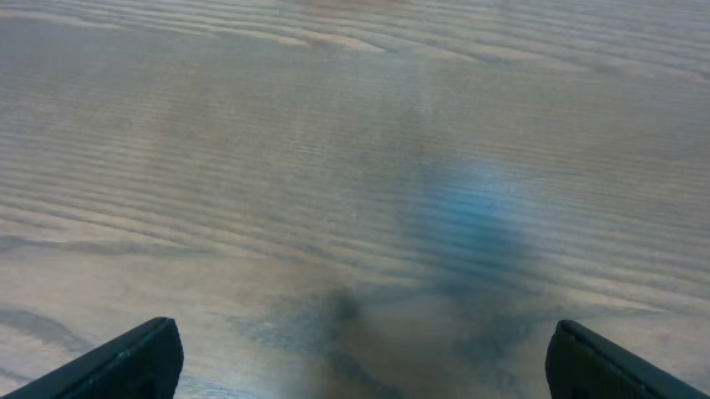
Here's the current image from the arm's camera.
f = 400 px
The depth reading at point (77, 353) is 0.209 m.
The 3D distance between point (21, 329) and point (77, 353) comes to 0.037 m.
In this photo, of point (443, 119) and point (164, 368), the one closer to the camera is point (164, 368).
